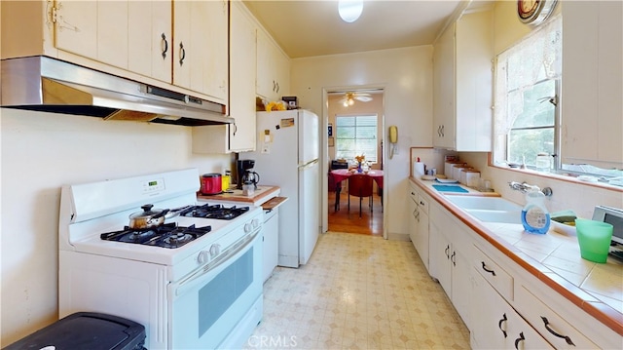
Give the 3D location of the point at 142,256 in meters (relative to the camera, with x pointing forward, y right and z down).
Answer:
(1.02, -0.69, 0.34)

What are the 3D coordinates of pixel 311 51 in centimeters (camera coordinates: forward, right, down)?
(345, -1, -171)

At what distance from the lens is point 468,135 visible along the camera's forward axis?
2.46 meters

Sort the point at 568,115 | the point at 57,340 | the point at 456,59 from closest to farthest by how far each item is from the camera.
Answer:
the point at 57,340, the point at 568,115, the point at 456,59

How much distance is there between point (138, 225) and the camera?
4.08 ft

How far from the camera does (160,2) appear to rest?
134cm

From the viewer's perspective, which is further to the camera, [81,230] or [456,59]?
[456,59]

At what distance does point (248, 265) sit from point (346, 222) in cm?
283

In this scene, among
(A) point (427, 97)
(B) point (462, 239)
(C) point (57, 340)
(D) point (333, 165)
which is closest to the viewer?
(C) point (57, 340)

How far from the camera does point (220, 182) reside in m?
2.15

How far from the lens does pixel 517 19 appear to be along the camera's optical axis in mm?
1993

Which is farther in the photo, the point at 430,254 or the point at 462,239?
the point at 430,254

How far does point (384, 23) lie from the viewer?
2.70 m

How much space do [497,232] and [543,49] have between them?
4.56 ft

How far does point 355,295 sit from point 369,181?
105 inches

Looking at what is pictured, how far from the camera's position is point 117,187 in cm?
133

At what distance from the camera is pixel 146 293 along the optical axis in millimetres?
1019

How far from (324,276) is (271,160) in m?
1.31

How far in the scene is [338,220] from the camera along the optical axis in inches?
173

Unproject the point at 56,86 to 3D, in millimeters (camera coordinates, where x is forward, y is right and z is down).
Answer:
(908, -929, -323)

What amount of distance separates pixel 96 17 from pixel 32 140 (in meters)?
0.62

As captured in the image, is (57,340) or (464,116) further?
(464,116)

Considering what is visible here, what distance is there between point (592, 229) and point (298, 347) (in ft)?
5.30
